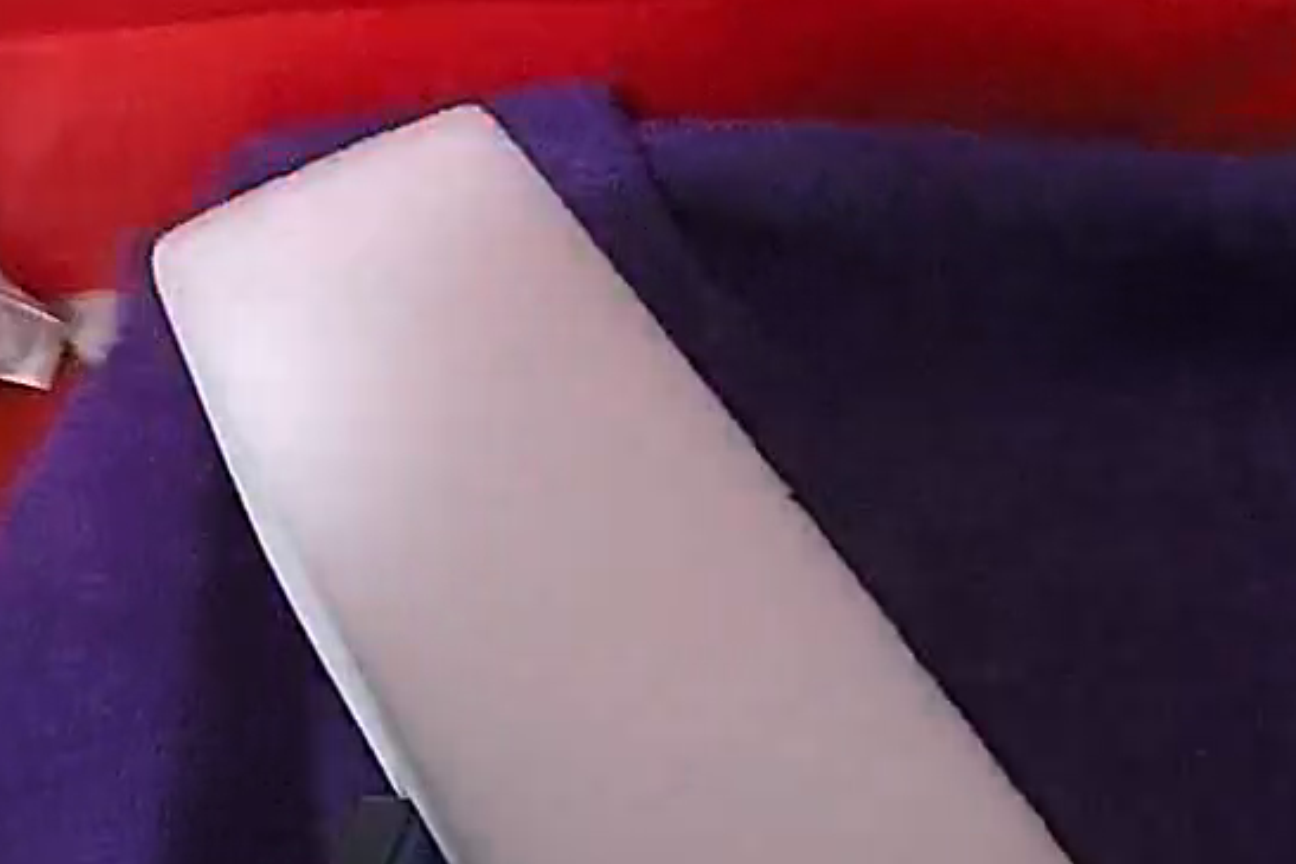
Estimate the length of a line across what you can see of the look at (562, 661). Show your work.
Physical size ~ 3.1 cm
Opposite edges: (390, 777), (798, 505)
Size in pixels = sqrt((798 - 390)**2 + (777 - 505)**2) = 490 px
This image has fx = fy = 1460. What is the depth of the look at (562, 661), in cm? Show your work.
Depth = focal length * physical size / size in pixels = 1460 * 3.1 / 490 = 9.2 cm
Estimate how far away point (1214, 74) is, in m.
0.191
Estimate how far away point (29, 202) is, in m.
0.178
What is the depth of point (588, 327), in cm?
9.8
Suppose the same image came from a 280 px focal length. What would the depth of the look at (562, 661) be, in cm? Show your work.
Depth = focal length * physical size / size in pixels = 280 * 3.1 / 490 = 1.8 cm
